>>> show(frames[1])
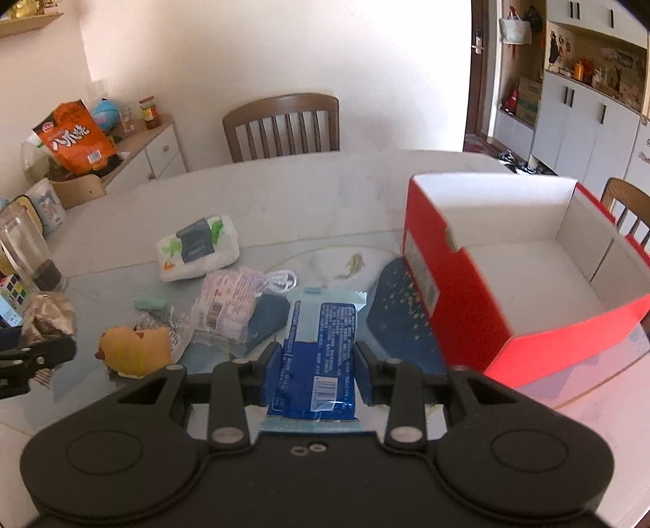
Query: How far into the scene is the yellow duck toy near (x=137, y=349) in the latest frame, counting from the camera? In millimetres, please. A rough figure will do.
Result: 227
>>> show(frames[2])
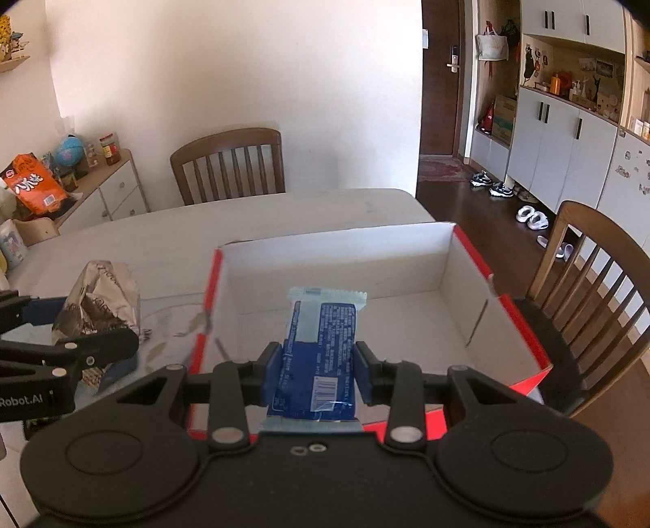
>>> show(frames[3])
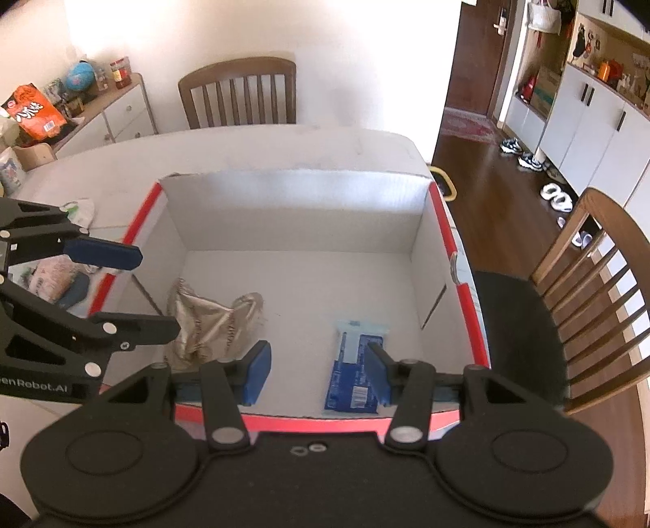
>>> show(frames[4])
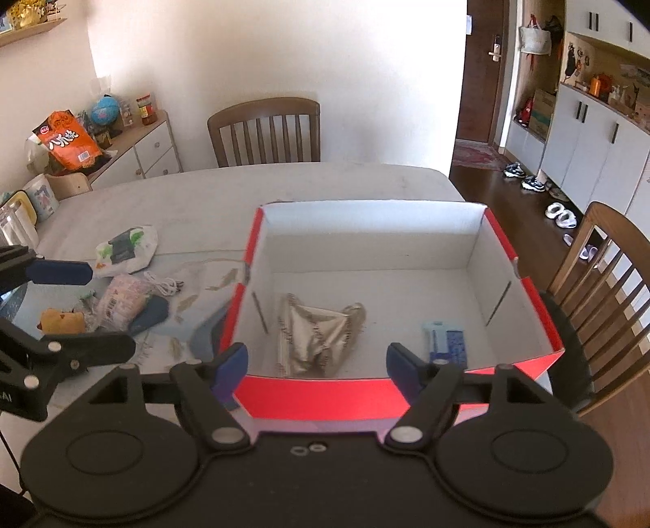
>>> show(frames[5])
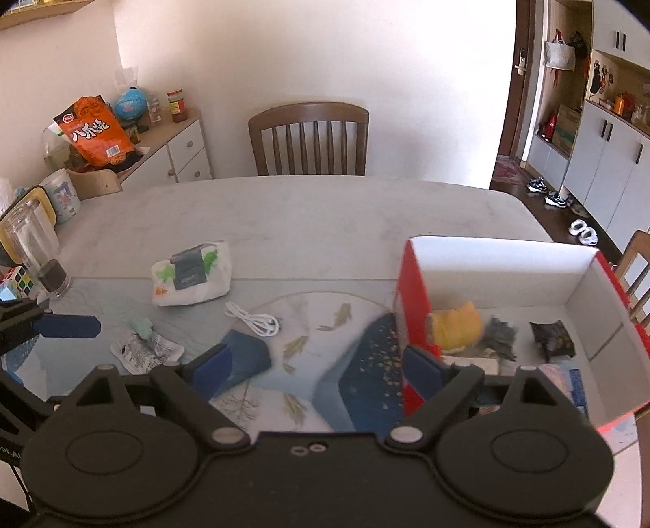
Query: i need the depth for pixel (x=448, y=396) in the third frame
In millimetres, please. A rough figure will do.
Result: 83
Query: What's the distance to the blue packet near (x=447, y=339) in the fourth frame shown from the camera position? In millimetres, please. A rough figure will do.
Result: 304
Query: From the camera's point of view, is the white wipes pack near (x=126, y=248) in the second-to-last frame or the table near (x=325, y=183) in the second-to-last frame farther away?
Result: table
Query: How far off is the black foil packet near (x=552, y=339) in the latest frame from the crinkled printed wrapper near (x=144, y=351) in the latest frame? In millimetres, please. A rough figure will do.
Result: 471
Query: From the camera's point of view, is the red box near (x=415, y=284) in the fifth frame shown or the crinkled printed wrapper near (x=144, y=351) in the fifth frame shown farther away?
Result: crinkled printed wrapper
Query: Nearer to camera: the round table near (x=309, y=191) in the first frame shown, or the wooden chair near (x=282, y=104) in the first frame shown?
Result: round table
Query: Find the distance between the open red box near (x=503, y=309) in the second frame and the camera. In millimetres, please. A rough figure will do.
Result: 237
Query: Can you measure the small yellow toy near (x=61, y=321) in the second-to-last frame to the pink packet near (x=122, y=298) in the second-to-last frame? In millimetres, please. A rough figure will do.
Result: 98
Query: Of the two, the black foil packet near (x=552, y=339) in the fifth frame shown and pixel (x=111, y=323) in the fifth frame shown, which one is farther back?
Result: pixel (x=111, y=323) in the fifth frame shown
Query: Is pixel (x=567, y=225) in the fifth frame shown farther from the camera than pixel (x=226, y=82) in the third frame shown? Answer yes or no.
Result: yes
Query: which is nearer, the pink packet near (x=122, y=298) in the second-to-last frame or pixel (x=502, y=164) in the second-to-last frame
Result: pink packet near (x=122, y=298) in the second-to-last frame
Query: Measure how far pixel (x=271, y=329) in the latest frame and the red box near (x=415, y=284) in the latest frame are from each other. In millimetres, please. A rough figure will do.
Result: 167
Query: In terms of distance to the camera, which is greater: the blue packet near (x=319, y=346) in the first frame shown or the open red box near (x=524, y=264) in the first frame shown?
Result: open red box
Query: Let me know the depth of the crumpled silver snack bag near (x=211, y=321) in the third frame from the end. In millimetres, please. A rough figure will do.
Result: 241
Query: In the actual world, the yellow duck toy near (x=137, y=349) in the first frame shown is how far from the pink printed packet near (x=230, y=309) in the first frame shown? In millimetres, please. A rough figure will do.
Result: 100
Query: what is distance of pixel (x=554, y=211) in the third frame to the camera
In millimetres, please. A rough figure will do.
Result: 1548
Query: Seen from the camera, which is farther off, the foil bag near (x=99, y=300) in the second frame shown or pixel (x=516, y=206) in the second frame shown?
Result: pixel (x=516, y=206) in the second frame shown
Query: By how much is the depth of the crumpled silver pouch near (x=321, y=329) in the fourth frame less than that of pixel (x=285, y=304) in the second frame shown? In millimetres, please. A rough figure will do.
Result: 86
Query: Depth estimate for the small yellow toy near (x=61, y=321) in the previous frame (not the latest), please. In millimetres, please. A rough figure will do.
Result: 289
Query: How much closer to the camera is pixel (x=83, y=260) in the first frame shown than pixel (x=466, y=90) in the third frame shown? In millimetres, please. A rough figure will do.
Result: 1745
